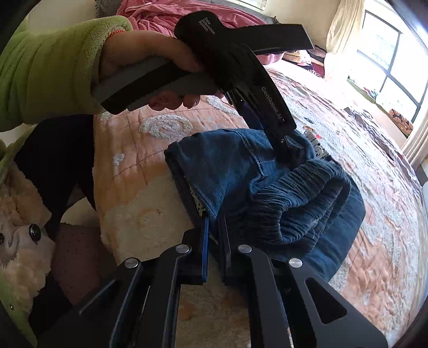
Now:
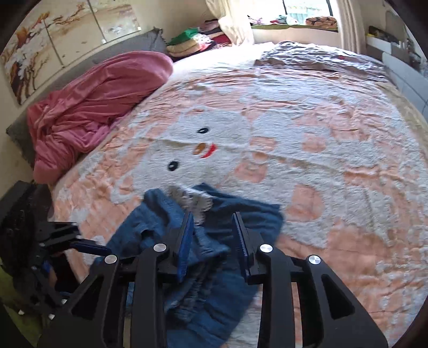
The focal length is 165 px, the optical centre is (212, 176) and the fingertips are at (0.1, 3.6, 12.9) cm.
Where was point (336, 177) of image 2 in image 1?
[381, 214]
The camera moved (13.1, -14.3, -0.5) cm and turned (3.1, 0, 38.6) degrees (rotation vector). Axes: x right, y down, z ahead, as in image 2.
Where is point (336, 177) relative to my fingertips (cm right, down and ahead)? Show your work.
In image 1: (381, 214)
Lens distortion: too large to triangulate
Depth: about 19.0 cm
Right of the camera: about 18.2 cm
Down from the camera: about 0.2 cm
From the fingertips = (right, down, depth) - fingertips = (18.2, 0.2, 19.0) - (0.1, 3.6, 12.9) = (18.1, -3.4, 6.1) cm
Between the fingers? no
